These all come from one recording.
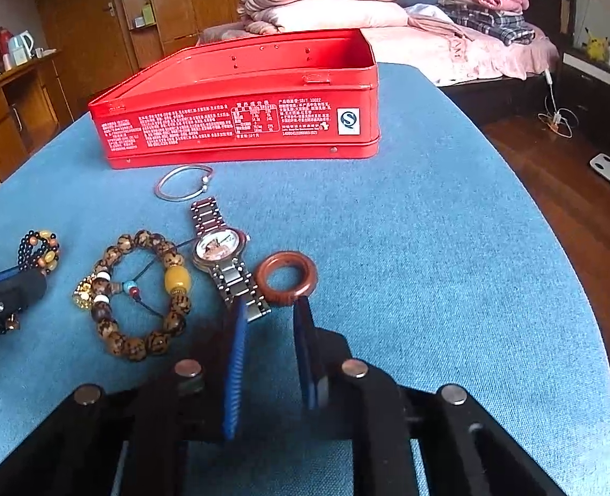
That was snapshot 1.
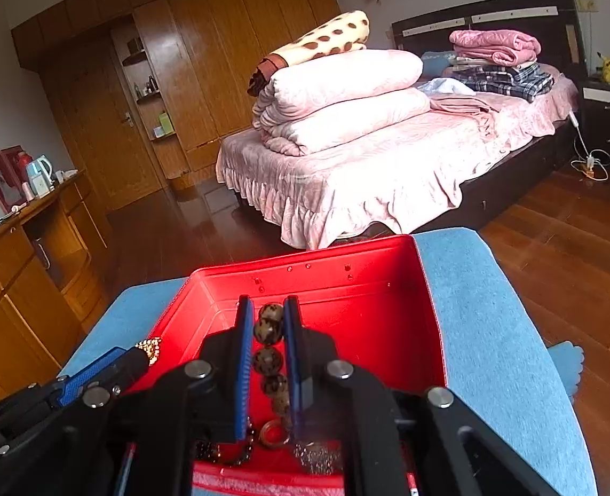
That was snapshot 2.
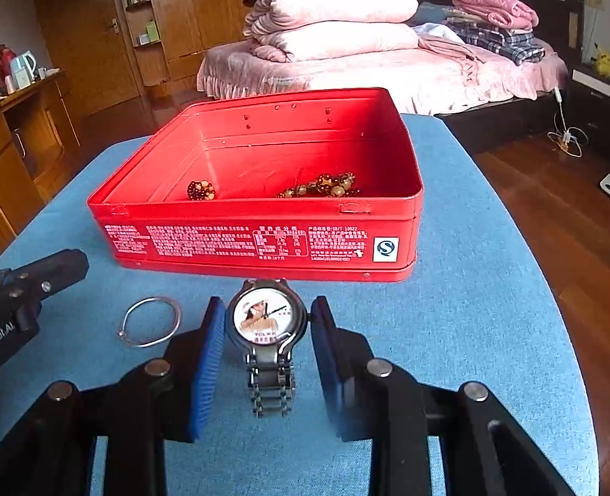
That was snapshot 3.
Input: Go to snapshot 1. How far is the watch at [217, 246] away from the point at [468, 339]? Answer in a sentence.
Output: Measured point to point, the watch at [217, 246] and the point at [468, 339] are 132 mm apart.
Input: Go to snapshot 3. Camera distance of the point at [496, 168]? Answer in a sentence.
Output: The point at [496, 168] lies at roughly 1304 mm from the camera.
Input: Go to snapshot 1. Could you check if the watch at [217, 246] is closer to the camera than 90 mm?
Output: No
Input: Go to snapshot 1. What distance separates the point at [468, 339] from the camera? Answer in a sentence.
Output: The camera is separated from the point at [468, 339] by 127 mm.
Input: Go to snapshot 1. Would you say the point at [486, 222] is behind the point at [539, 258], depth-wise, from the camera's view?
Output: Yes
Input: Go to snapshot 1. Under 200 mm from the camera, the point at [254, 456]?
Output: Yes
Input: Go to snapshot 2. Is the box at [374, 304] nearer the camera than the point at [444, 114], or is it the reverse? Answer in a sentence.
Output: Looking at the box at [374, 304] and the point at [444, 114], what sits nearer the lens is the box at [374, 304].
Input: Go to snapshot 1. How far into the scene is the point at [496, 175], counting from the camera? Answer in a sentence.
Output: Seen from the camera, the point at [496, 175] lies at a depth of 214 mm.
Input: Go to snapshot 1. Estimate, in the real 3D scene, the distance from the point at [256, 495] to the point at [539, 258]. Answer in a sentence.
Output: Going straight from the point at [256, 495] to the point at [539, 258] covers 179 mm.
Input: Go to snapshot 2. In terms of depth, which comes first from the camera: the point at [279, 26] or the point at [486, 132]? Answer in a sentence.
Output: Out of the point at [279, 26] and the point at [486, 132], closest to the camera is the point at [486, 132].
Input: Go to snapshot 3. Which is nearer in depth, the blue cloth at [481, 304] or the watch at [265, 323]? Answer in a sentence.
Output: Comparing how far the blue cloth at [481, 304] and the watch at [265, 323] are from the camera, the nearer is the watch.
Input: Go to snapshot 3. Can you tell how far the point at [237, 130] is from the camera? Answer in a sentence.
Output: Relative to the camera, the point at [237, 130] sits at a depth of 400 mm.
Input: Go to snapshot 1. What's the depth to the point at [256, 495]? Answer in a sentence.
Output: The camera sees the point at [256, 495] at a depth of 89 mm.
